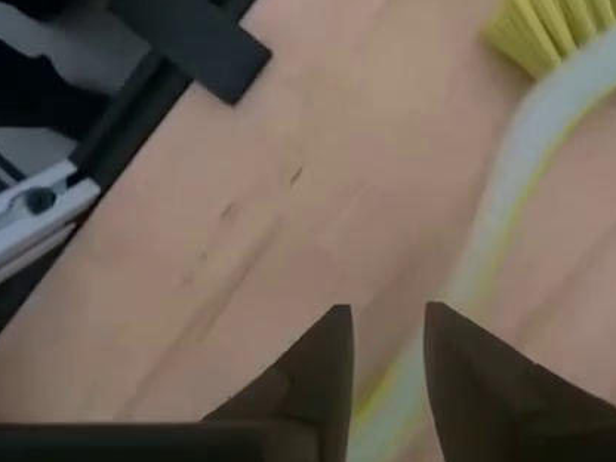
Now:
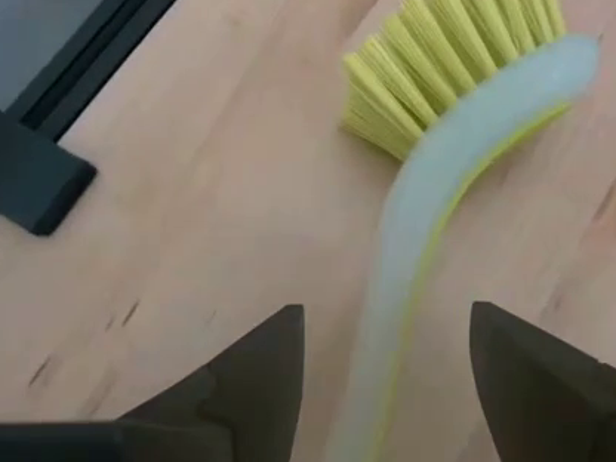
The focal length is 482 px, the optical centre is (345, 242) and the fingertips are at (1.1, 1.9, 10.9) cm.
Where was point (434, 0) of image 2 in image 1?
out of view
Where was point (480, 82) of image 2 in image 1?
out of view
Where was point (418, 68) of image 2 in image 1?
[568, 0]
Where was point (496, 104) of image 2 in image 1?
out of view
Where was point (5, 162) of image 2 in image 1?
[202, 38]
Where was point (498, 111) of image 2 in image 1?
out of view
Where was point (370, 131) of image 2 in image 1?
[510, 47]
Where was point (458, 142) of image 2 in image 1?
[588, 73]
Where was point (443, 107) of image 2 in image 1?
[583, 38]
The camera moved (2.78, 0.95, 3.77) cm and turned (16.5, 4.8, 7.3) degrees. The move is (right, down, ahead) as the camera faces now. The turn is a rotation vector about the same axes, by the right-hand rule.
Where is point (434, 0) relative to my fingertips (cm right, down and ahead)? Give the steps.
Match in image 1: out of view, so can't triangulate
Estimated depth ≈ 12.4 cm
Right of the camera = (x − centre x) × depth ÷ focal length = (434 − 345) × 12.4 ÷ 482 = 2.3 cm
Down from the camera = (y − centre y) × depth ÷ focal length = (0 − 242) × 12.4 ÷ 482 = -6.2 cm
From the fingertips = (right, down, depth) − fingertips = (2.3, -6.2, 12.4) − (1.1, 1.9, 10.9) = (1.2, -8.1, 1.5) cm
Between the fingers? no
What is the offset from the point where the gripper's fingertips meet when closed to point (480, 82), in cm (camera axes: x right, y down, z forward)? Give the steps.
Match in image 1: out of view, so can't triangulate
Estimated depth ≈ 12.3 cm
Right of the camera = (x − centre x) × depth ÷ focal length = (480 − 345) × 12.3 ÷ 482 = 3.4 cm
Down from the camera = (y − centre y) × depth ÷ focal length = (82 − 242) × 12.3 ÷ 482 = -4.1 cm
From the fingertips = (right, down, depth) − fingertips = (3.4, -4.1, 12.3) − (1.1, 1.9, 10.9) = (2.3, -6.0, 1.4) cm
Between the fingers? no
